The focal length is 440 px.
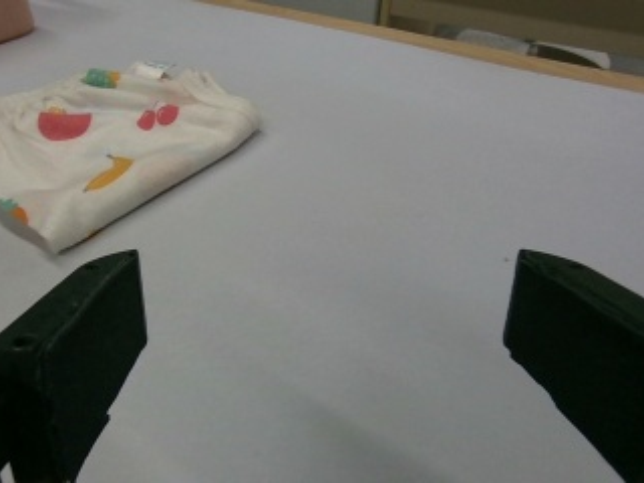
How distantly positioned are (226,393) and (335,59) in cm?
30.6

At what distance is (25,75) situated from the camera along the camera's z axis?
339 millimetres

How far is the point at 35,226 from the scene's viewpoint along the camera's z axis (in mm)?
191

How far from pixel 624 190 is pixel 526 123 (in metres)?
0.078

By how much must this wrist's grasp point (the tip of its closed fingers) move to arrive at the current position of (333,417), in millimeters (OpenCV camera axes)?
(4, 53, 35)

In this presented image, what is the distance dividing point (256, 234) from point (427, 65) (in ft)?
0.794

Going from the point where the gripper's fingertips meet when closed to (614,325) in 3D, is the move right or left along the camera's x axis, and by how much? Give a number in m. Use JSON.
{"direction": "right", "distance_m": 0.046}

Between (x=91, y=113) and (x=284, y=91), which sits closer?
(x=91, y=113)

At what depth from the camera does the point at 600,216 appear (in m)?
0.231

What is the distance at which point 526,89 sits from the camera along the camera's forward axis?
338mm

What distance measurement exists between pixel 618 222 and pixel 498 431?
14.1cm

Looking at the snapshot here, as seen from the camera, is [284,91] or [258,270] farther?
[284,91]

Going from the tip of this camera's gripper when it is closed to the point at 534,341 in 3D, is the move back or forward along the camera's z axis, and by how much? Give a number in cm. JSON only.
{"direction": "back", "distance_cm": 2.5}

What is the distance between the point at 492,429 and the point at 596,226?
13.1cm

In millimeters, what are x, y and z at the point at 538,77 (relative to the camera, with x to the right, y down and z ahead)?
(168, -128, 355)

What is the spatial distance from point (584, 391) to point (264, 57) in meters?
0.362

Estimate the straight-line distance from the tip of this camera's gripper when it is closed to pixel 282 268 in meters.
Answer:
0.085

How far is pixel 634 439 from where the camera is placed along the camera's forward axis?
70 millimetres

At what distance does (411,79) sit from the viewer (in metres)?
0.346

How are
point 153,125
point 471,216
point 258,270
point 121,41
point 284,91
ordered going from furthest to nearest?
point 121,41 → point 284,91 → point 153,125 → point 471,216 → point 258,270

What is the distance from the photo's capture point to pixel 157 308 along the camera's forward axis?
0.176m

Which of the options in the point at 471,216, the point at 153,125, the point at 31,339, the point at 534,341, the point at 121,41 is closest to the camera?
the point at 31,339

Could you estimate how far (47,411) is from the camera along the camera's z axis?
59 millimetres

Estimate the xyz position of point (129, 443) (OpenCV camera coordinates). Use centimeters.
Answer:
(-6.2, 6.6, 13.6)

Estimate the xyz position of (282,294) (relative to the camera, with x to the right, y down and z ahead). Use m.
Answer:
(-0.017, 0.023, 0.185)

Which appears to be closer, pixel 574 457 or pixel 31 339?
pixel 31 339

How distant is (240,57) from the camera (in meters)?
0.373
